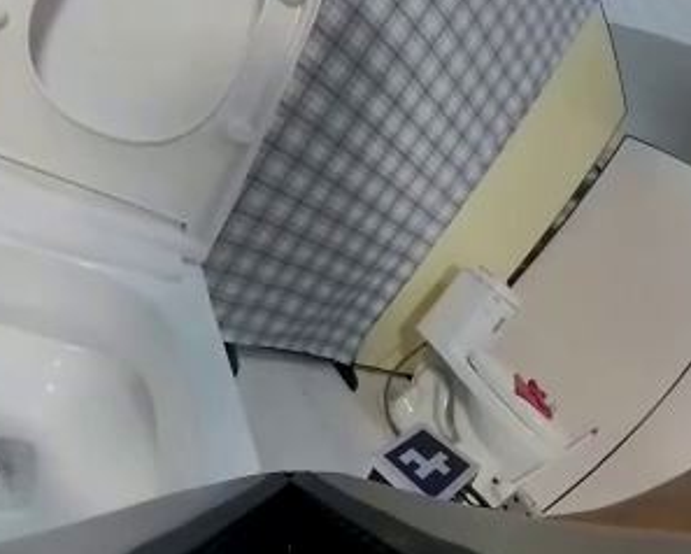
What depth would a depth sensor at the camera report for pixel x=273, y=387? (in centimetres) About 104.2 cm.
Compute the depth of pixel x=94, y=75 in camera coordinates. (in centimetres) About 30.0 cm.
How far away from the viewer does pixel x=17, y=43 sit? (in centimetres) About 20.8 cm.
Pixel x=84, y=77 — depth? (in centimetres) About 29.4 cm.
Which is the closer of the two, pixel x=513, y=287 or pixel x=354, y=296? Pixel x=354, y=296.
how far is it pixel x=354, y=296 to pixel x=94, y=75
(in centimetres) About 97.3 cm.
